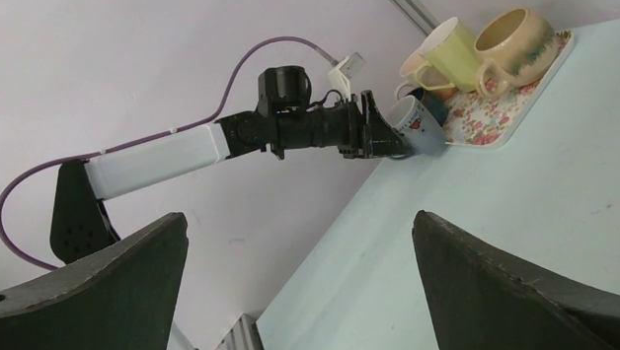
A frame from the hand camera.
[request] nearer the camera? the spot at pixel [451, 90] or the spot at pixel [355, 174]
[reply] spot at pixel [451, 90]
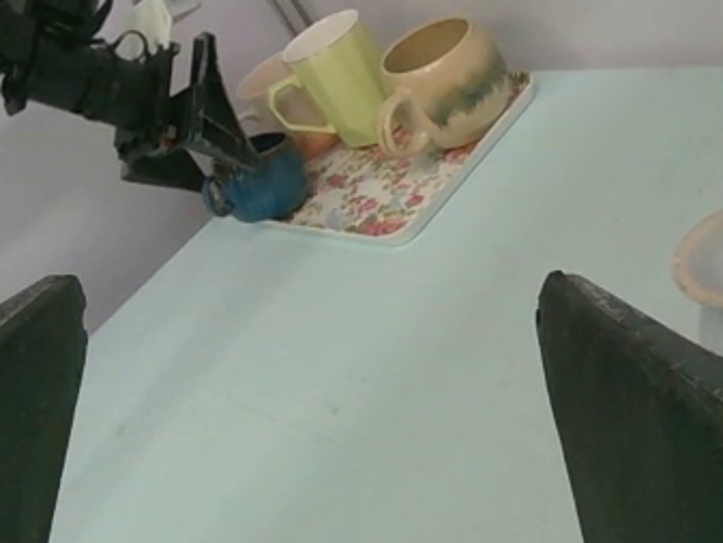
[request] nearer the camera? the spot at pixel [492, 301] or the spot at pixel [168, 207]
[reply] spot at pixel [492, 301]
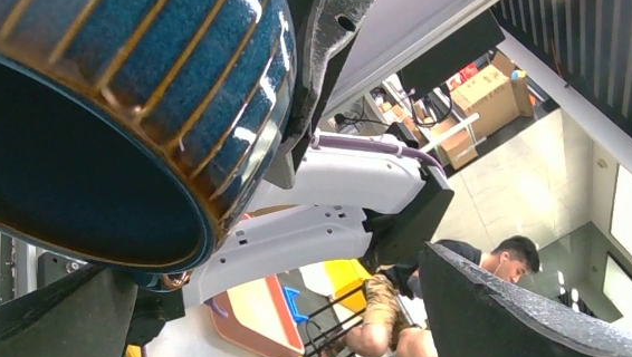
[request] nearer the camera? the spot at pixel [486, 124] or the spot at pixel [128, 256]
[reply] spot at pixel [128, 256]
